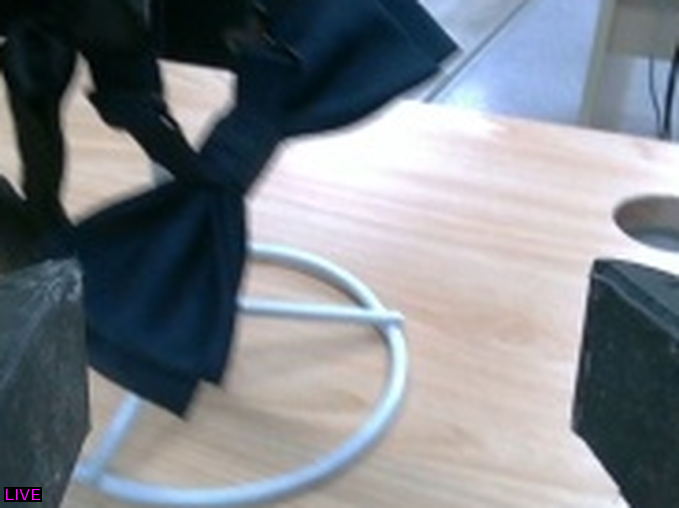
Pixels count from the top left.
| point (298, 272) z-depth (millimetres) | 335 |
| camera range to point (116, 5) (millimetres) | 157 |
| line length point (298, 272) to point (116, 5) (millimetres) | 188 |
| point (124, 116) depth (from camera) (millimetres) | 169 |
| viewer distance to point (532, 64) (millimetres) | 2285 |
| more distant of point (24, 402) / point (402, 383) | point (402, 383) |
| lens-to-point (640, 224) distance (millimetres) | 371 |
